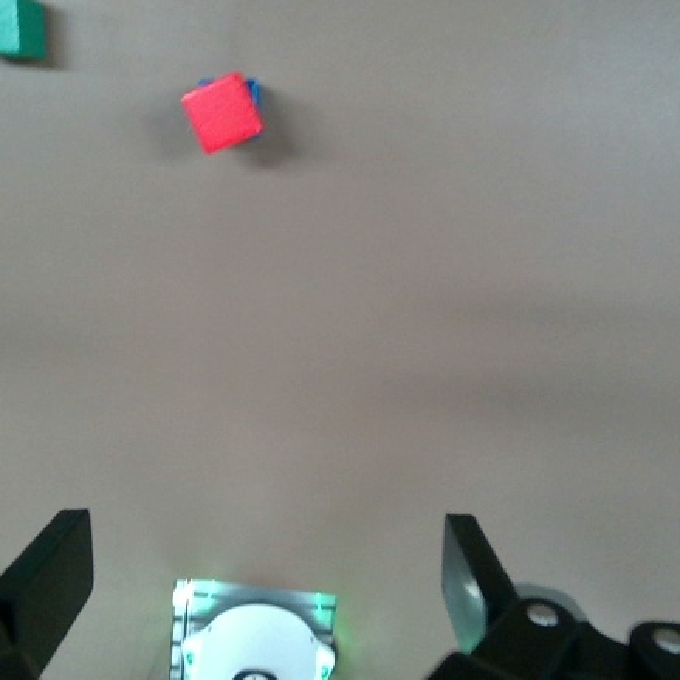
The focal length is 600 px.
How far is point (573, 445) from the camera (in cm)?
66.2
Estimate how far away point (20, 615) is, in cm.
11.3
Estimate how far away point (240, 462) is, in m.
0.669
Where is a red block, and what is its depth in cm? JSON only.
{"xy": [222, 113], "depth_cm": 47.5}
